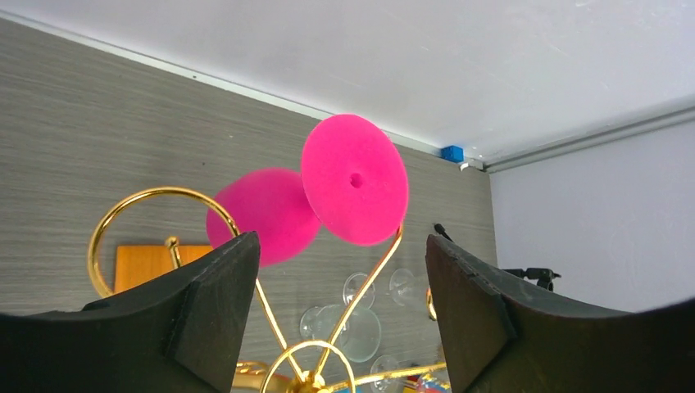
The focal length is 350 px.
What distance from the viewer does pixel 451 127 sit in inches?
28.98

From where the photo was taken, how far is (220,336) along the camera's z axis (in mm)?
106

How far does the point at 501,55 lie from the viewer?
0.50 metres

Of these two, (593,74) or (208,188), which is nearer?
(208,188)

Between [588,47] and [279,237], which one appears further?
[588,47]

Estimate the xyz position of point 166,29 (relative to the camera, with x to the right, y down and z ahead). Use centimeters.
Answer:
(-22.4, -20.9, 43.5)

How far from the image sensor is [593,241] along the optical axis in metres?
0.74

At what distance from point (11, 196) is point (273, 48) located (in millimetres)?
338

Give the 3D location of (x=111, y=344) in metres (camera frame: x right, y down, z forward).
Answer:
(-0.038, 0.024, 0.057)

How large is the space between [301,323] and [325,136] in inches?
15.97

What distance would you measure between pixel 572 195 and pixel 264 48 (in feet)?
2.36

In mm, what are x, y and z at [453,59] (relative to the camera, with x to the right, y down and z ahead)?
(153, -199, 508)

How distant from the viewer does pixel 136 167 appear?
1.434 feet

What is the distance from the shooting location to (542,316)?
6.3 centimetres

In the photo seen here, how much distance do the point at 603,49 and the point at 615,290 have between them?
483mm

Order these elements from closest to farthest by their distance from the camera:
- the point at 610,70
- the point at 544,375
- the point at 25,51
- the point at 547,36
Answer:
the point at 544,375, the point at 25,51, the point at 547,36, the point at 610,70

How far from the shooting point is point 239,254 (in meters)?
0.12

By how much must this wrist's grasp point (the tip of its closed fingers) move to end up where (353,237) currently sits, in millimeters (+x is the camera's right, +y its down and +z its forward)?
(6, 3, 43)

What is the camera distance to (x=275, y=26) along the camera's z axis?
1.428ft

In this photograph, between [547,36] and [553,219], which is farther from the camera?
[553,219]

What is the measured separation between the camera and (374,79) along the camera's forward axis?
1.832 ft

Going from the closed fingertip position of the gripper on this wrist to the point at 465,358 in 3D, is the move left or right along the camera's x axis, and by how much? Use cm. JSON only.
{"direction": "right", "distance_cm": 3.7}

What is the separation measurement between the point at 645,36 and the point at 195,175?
0.63 m

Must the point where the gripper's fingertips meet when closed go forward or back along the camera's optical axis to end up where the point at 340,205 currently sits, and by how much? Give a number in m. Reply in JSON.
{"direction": "forward", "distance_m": 0.044}

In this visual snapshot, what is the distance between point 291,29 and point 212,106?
163mm

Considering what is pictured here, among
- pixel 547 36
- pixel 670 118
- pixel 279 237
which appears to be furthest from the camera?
pixel 670 118

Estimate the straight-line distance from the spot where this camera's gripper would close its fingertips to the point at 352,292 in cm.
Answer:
46.9
